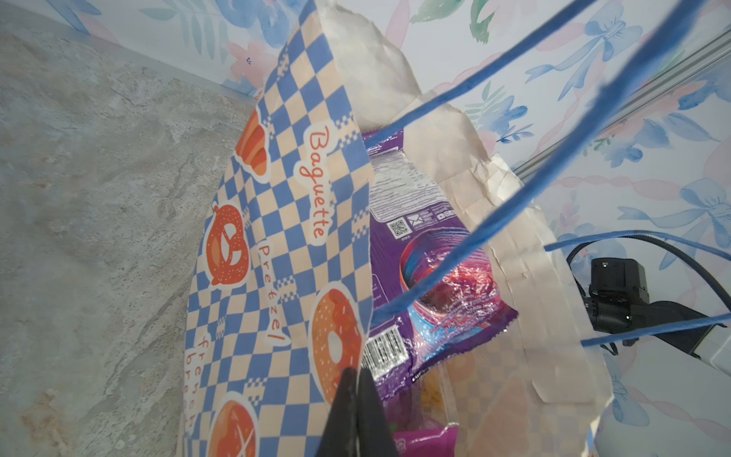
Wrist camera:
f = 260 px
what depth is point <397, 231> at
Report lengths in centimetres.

13.9 cm

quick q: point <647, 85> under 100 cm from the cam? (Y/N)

Y

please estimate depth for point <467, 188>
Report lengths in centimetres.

22.8 cm

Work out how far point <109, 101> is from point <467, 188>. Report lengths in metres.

0.425 m

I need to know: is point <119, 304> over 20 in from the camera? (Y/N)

N

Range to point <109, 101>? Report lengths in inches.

12.2 in

